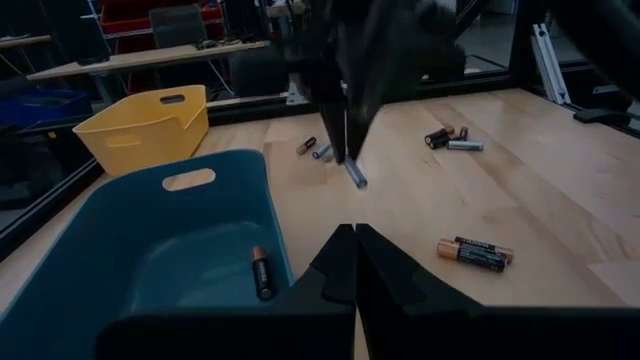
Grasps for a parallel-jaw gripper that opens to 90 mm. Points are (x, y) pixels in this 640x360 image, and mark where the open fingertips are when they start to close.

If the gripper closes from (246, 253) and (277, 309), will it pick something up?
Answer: Yes

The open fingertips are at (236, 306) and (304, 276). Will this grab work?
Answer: No

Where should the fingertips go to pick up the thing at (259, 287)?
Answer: [[241, 281], [287, 267]]

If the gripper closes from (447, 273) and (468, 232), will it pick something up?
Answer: Yes

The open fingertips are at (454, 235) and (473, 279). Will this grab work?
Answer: Yes

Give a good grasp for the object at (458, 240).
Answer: [[469, 274], [477, 239]]

